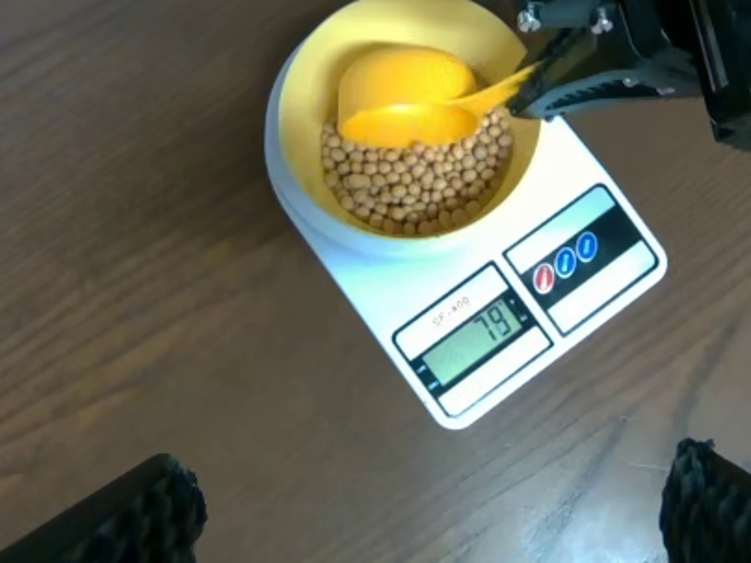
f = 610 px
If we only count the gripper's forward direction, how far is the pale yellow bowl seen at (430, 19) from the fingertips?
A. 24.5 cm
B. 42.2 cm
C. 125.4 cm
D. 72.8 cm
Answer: A. 24.5 cm
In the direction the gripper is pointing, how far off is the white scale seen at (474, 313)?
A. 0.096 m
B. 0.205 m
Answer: B. 0.205 m
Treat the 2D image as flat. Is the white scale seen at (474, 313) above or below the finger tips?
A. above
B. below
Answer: A. above
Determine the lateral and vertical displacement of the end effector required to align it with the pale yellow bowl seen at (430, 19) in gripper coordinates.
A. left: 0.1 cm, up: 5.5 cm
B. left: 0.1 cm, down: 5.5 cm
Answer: A. left: 0.1 cm, up: 5.5 cm
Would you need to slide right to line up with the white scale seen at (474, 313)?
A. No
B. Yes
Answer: B. Yes
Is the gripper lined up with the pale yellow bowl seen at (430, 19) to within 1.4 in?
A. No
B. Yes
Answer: A. No
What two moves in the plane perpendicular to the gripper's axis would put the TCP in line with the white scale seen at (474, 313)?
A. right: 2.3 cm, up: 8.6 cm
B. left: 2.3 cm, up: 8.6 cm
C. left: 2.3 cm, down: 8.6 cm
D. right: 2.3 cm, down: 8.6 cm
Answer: D. right: 2.3 cm, down: 8.6 cm
